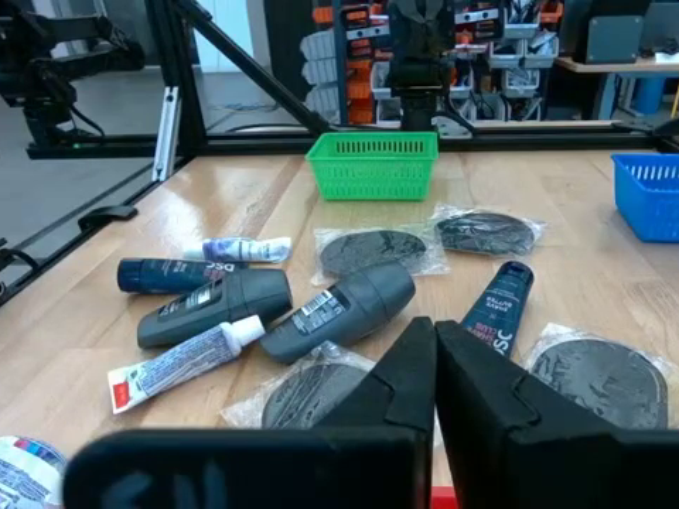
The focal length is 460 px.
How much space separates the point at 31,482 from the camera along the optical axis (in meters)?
0.229

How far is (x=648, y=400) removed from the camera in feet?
0.814

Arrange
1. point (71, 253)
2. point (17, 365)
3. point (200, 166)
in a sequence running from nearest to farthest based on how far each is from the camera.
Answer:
point (17, 365) → point (71, 253) → point (200, 166)

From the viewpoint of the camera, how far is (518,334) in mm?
317

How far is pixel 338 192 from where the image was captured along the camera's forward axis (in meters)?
0.557

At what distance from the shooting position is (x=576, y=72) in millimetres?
2233

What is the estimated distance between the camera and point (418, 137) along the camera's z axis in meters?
0.594

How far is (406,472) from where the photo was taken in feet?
0.114

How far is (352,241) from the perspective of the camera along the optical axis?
0.443m

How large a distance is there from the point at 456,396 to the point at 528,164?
2.049 feet

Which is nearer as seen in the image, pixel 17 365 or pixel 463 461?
pixel 463 461

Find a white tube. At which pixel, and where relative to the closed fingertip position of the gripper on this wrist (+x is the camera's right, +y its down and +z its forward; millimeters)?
(184, 359), offset (-119, 47, 194)

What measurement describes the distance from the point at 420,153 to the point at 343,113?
7.712ft

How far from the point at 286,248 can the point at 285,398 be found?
194mm

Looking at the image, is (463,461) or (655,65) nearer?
(463,461)

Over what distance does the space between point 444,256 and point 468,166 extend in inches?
10.59

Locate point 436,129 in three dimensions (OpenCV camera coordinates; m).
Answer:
(0.148, -0.190, 0.687)

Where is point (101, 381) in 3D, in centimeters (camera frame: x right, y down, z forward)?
(-15.5, 8.3, 31.6)

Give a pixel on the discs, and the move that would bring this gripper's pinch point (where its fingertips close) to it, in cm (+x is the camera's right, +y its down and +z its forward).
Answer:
(371, 249), offset (0.9, -2.4, 31.8)
